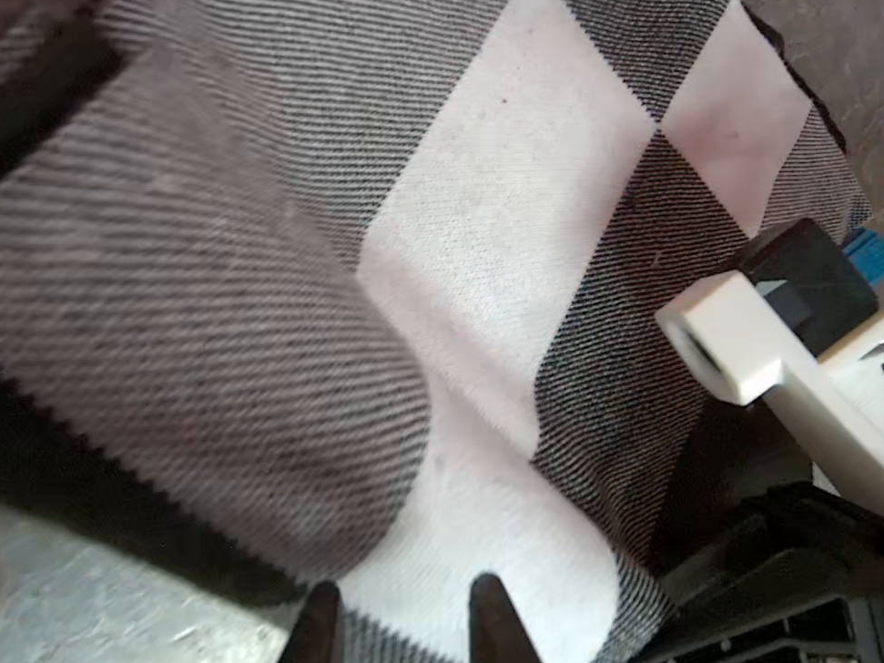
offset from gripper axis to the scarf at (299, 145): Left by 2.9 cm, up by 4.1 cm.
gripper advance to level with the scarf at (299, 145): 9.4 cm.
